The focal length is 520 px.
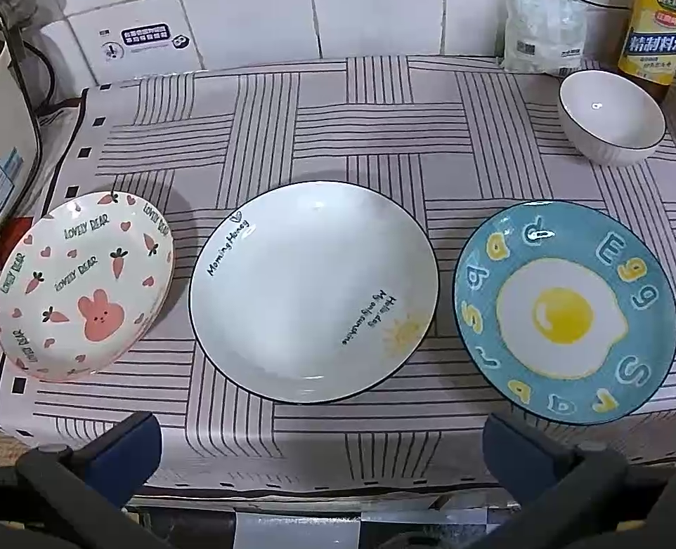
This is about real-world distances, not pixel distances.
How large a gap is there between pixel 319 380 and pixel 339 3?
0.441 metres

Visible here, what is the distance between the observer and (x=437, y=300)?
40.0 centimetres

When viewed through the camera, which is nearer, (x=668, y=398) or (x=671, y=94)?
(x=668, y=398)

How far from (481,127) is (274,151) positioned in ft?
0.684

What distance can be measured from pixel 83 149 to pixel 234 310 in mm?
307

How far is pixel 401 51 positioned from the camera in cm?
62.5

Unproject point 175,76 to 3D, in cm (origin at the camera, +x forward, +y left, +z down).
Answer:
(59.4, 19.7, -24.6)

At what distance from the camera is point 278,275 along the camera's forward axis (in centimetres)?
43.2

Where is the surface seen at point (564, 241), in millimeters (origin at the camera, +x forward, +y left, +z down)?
(424, -195, -30)

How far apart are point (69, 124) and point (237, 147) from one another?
0.250 metres

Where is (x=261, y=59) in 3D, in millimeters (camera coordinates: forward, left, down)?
(635, 97, -279)

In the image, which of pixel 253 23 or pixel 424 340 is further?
pixel 253 23

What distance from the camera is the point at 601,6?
535mm

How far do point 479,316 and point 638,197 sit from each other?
0.222 meters

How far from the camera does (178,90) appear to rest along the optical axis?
1.889 ft

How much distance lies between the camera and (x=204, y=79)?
58.2cm

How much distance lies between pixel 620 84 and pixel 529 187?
18.7cm

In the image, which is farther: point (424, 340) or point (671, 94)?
point (671, 94)

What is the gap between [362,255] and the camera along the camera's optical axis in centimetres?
43.2

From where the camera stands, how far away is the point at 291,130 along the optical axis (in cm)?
52.0

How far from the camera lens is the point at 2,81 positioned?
17.34 inches
